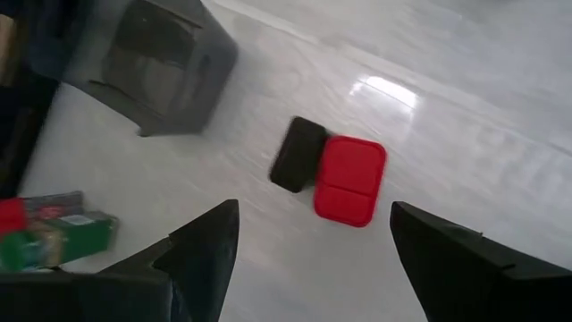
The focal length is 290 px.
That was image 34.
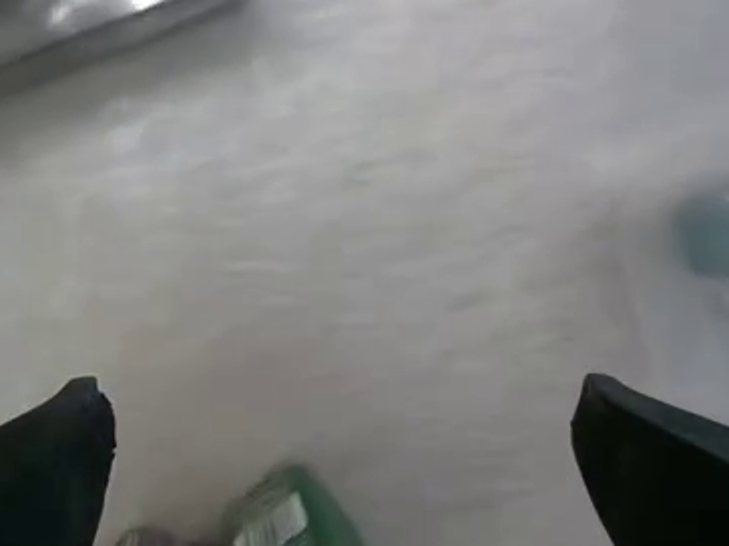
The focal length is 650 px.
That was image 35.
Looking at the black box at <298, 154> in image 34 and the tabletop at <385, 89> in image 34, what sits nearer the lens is the black box.
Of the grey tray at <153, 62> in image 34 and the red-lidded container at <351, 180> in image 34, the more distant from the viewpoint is the grey tray.
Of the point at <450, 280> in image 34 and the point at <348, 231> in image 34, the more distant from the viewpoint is the point at <348, 231> in image 34.
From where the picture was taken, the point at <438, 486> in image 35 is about 11.6 inches away.
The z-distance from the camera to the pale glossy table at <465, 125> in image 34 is 10.7 inches.
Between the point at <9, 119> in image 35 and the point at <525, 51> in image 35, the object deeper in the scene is the point at <525, 51> in image 35.
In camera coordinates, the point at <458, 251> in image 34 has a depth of 2.7 inches.
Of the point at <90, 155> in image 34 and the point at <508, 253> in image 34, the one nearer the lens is the point at <508, 253> in image 34.
